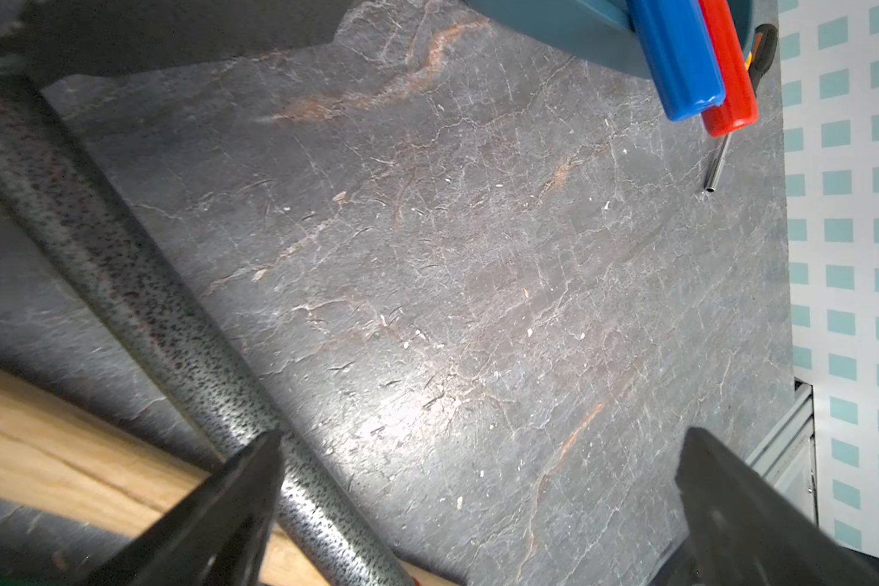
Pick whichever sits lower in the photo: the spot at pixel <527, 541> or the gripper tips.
The spot at pixel <527, 541>
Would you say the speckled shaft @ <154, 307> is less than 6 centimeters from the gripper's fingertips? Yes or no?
No
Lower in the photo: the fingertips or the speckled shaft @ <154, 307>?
The fingertips
